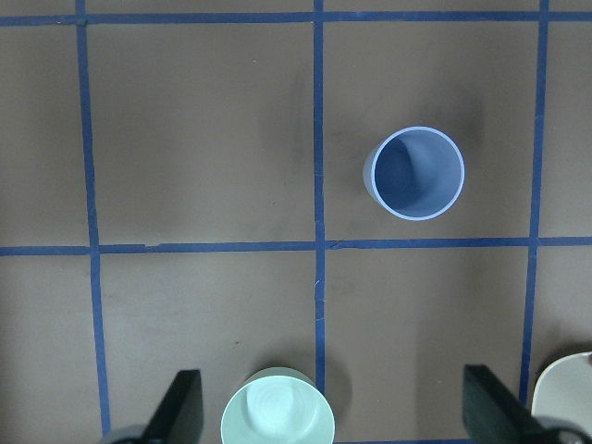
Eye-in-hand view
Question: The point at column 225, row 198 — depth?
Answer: 46.0 centimetres

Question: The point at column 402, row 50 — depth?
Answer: 44.5 centimetres

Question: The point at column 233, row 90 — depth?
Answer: 44.6 centimetres

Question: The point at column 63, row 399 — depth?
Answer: 48.5 centimetres

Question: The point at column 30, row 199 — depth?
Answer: 45.6 centimetres

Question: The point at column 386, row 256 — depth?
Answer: 47.3 centimetres

